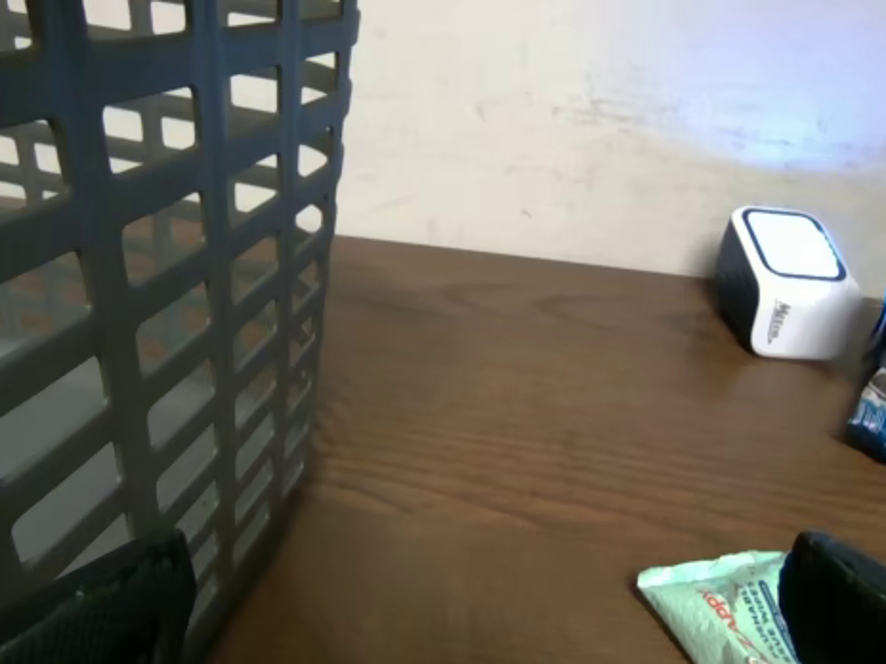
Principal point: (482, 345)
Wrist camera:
Measured from the camera, what are the coordinates of the white barcode scanner along x right, y down, z forward? Please use cm. (23.2, -4.5, 46.8)
What is the position of the green packet expressed in the camera frame? Axes: x right, y down, z forward. Answer in cm. (10.2, 11.1, 27.0)
